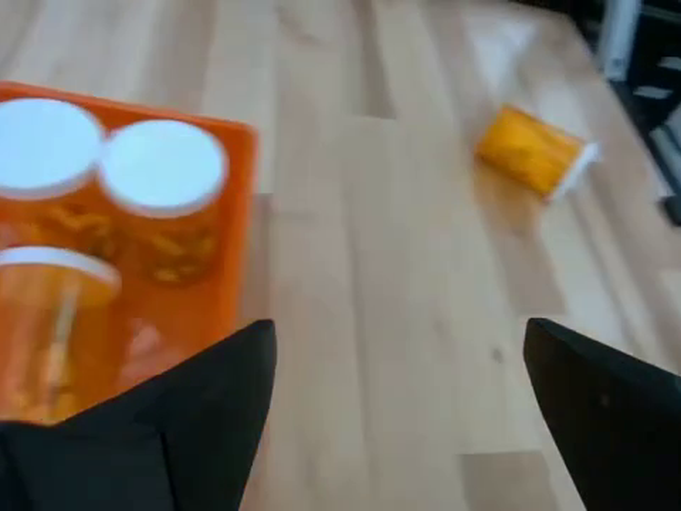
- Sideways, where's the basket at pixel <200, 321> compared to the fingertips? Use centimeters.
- 8.7 centimeters left
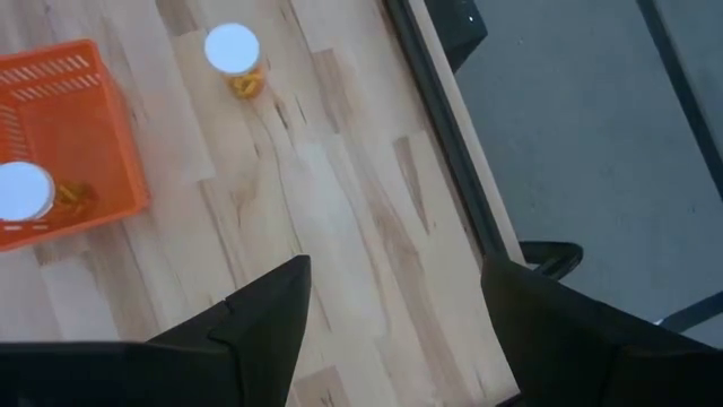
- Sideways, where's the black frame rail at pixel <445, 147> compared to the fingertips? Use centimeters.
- 7.6 centimeters right
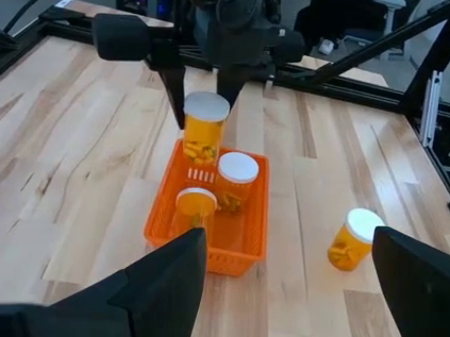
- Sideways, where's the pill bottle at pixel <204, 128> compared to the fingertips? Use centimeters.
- 6.6 centimeters left
